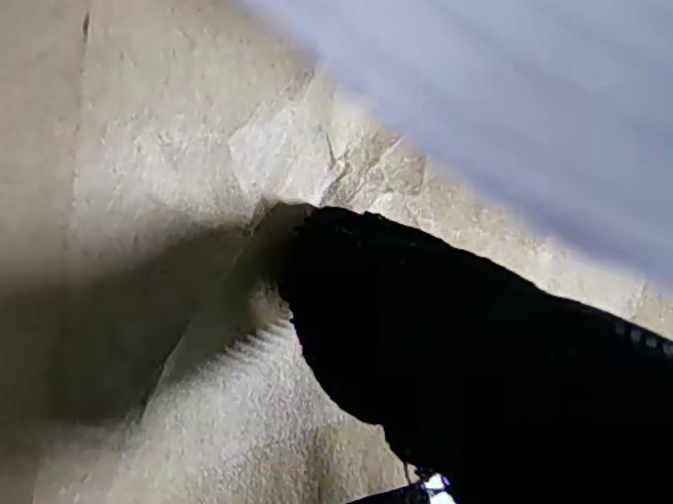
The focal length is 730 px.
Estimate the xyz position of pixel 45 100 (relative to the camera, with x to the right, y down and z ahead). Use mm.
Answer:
(-32, -17, 76)

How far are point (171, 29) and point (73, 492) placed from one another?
0.06 metres

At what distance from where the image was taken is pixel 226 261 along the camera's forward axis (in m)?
0.10

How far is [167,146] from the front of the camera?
0.299 feet

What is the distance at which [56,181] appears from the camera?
7.8 centimetres

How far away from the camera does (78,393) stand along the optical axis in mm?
85

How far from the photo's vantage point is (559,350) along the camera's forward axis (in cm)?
7.1

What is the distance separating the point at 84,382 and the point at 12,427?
0.01 metres

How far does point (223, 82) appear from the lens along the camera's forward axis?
0.323 ft

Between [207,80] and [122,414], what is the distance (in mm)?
46

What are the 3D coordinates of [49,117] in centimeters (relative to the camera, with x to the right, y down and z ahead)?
(-3.2, -1.5, 7.7)

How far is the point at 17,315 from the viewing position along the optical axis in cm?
7.6

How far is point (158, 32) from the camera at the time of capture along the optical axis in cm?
8.8

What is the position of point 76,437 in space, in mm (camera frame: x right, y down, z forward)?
(-32, 23, 85)

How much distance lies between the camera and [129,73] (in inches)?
3.33
